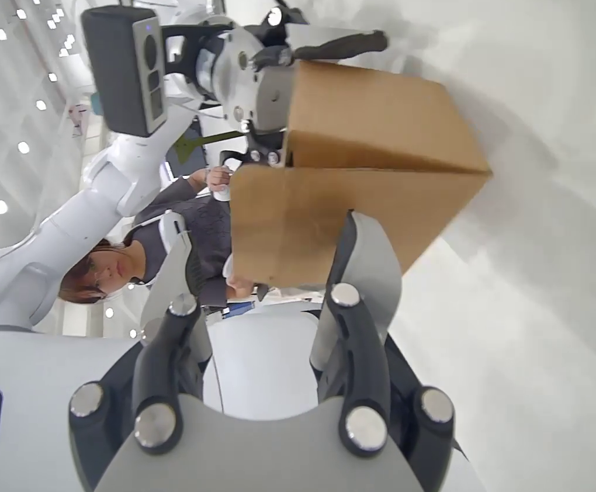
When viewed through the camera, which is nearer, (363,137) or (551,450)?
(363,137)

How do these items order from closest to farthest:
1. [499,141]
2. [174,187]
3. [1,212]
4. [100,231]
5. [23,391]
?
1. [499,141]
2. [23,391]
3. [100,231]
4. [174,187]
5. [1,212]

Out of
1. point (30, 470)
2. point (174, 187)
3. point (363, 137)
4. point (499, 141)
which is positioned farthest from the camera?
point (174, 187)

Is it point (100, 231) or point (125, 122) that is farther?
point (100, 231)

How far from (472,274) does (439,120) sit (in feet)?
0.334

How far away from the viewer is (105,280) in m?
0.733

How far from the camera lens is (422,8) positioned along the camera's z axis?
14.5cm

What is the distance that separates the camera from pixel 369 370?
0.069 metres

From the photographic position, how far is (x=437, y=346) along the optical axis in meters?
0.243

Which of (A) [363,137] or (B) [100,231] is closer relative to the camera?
(A) [363,137]

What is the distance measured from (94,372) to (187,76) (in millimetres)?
376

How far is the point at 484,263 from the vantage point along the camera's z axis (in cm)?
17.2

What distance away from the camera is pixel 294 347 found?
0.441 m

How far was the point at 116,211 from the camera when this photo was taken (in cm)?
45.1

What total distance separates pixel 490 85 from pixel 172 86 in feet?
0.863

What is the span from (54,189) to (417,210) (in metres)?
7.267

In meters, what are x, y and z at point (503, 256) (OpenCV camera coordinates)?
(0.113, 0.006, 0.158)

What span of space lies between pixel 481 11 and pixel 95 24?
7.32 inches

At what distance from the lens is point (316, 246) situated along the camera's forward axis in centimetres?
13.7

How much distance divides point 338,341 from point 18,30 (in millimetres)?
8788

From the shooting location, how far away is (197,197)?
3.012 ft

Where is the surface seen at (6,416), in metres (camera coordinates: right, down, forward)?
(-0.324, 0.193, 0.264)

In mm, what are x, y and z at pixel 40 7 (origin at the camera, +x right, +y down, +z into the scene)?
(-5275, -4925, 4540)
